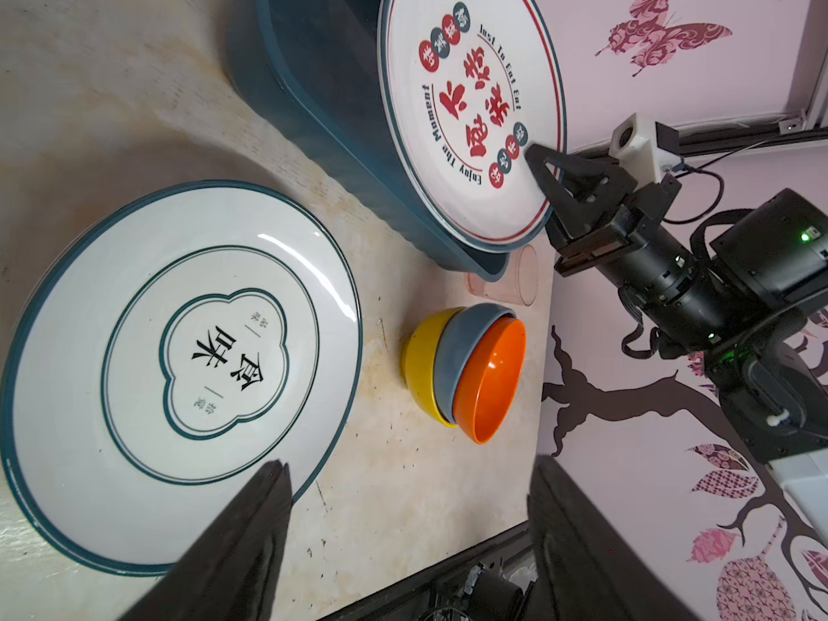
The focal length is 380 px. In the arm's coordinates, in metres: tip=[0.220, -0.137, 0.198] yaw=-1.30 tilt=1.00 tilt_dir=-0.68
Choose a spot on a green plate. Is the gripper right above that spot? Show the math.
Green plate: pixel (182, 373)
Going straight down, the gripper lands at: (135, 379)
Gap right in the image ~ 0.023 m
Gap up in the image ~ -0.001 m
Image right, in the arm's axes = (cos(yaw), sin(yaw)) = (cos(-1.30), sin(-1.30)) = (0.267, -0.964)
Image up, in the arm's axes = (-sin(yaw), cos(yaw)) = (0.964, 0.267)
Move = gap right * image right + gap up * image up = 0.023 * (0.267, -0.964) + (-0.001) * (0.964, 0.267) = (0.005, -0.022) m
Target = tip + move = (0.220, -0.137) + (0.005, -0.022) = (0.225, -0.159) m
Distance to move = sqrt(0.005**2 + (-0.022)**2) = 0.023 m
Lined up (within 0.02 m)? 0.023 >= 0.02, so no
